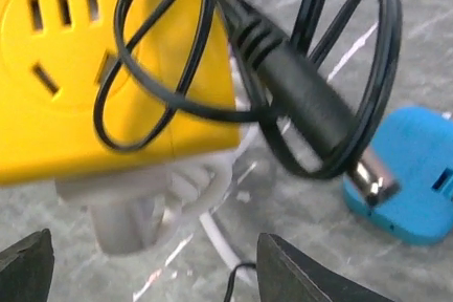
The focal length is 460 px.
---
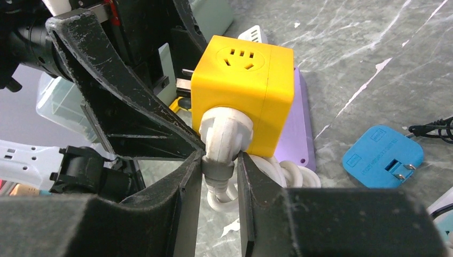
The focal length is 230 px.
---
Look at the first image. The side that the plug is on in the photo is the right.
